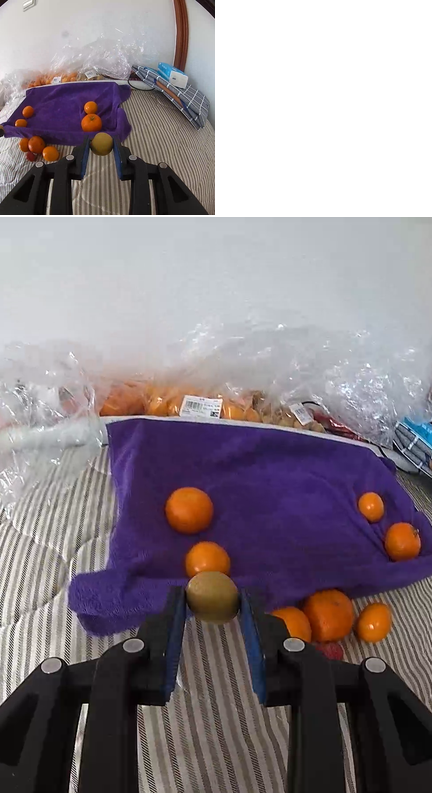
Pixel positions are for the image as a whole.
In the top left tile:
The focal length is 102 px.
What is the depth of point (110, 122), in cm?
23.0
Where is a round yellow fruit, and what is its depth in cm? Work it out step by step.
Position in the image: (101, 144)
Edges: (97, 155), (106, 133)
Apparent size = √((106 - 97)² + (155 - 133)²) = 24 px
Real size ≈ 2.8 cm
Distance = focal length · real size / apparent size = 102 · 2.8 / 24 = 11.9 cm
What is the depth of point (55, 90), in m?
0.335
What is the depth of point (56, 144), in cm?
20.5
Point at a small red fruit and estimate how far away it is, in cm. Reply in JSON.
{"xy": [31, 156], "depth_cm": 16.5}
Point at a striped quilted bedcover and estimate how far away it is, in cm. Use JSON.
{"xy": [157, 132], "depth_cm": 21.3}
